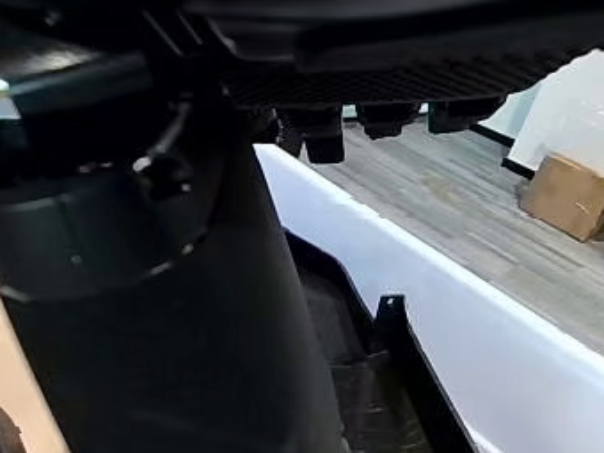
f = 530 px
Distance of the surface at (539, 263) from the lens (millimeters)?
The surface at (539, 263) sits about 1319 millimeters away.
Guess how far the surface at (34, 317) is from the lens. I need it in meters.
Depth: 0.062 meters.
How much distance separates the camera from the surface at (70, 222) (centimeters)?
It's roughly 5.8 centimeters from the lens.
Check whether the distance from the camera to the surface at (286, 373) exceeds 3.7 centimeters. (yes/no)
Yes
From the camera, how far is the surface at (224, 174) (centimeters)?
That's 6.4 centimeters.
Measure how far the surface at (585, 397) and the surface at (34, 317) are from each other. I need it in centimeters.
The distance is about 28.6 centimeters.
